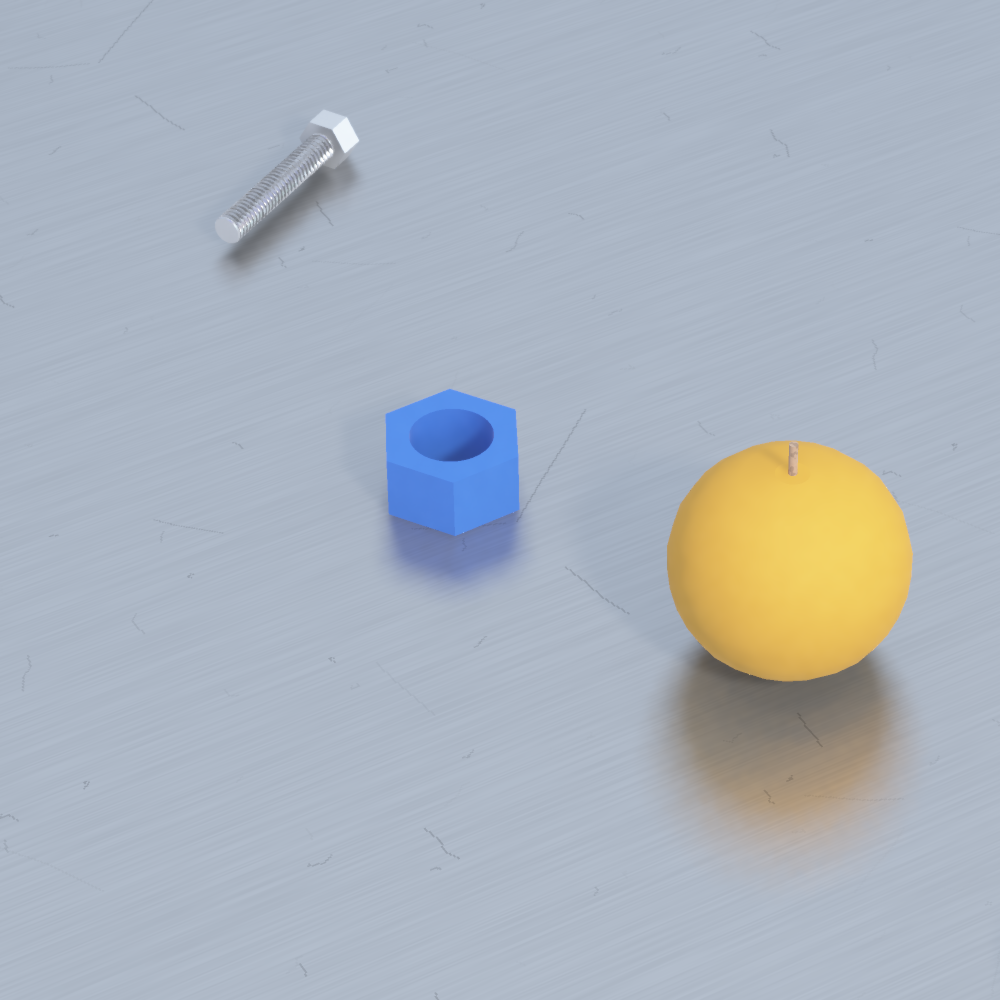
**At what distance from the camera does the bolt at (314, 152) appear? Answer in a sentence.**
In camera coordinates, the bolt at (314, 152) has a depth of 1.293 m.

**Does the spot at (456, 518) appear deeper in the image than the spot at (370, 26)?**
no

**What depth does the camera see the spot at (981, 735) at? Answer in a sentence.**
The spot at (981, 735) sits 1.089 m from the camera.

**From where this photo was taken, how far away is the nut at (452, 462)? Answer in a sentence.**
The camera is separated from the nut at (452, 462) by 1.152 m.

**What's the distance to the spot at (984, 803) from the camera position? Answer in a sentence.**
The z-distance from the camera to the spot at (984, 803) is 1.068 m.

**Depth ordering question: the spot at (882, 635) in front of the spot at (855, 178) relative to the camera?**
yes

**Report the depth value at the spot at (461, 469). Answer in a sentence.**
The camera is separated from the spot at (461, 469) by 1.150 m.

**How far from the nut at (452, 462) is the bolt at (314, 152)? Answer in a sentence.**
Taking depth into account, the bolt at (314, 152) and the nut at (452, 462) are 0.180 m apart.

